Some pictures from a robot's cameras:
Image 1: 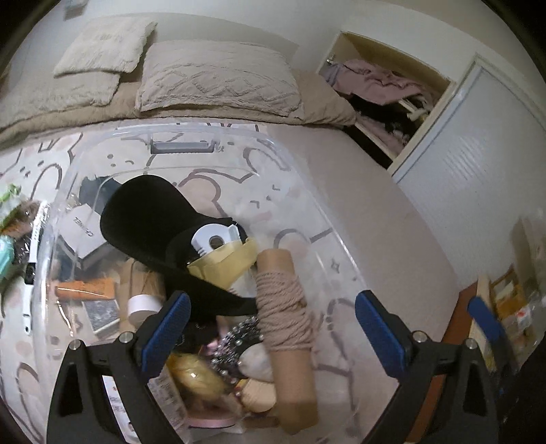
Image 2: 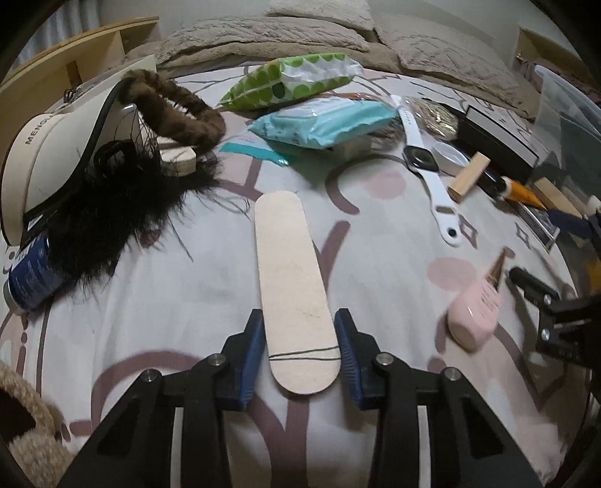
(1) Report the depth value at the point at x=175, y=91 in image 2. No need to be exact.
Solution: 22 centimeters.
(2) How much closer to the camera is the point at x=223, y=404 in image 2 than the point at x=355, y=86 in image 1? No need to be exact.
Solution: 81 centimeters.
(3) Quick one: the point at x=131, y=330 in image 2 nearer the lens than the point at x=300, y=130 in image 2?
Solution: Yep.
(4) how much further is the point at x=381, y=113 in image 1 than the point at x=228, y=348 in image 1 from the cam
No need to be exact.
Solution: 67 centimeters.
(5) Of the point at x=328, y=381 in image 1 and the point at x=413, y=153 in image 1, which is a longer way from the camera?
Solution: The point at x=413, y=153 in image 1.
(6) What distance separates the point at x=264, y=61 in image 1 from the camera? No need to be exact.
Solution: 70 centimeters.
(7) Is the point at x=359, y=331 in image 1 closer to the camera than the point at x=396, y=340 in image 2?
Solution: Nope.
